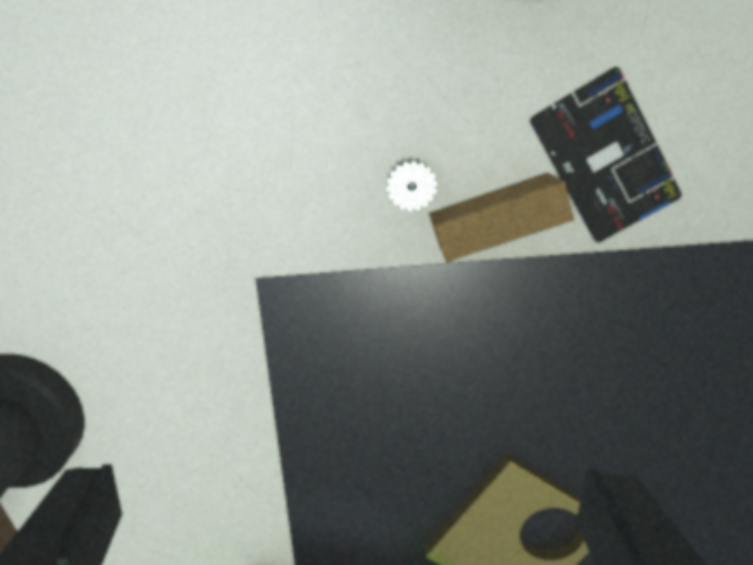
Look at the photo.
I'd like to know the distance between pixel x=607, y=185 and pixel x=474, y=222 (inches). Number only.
3

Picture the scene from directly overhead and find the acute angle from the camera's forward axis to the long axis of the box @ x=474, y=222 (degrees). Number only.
76

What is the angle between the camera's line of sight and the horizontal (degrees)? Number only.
70

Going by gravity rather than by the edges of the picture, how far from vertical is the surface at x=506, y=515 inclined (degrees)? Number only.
90

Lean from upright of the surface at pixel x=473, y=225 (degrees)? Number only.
90

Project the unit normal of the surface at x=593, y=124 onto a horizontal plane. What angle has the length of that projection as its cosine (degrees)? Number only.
90

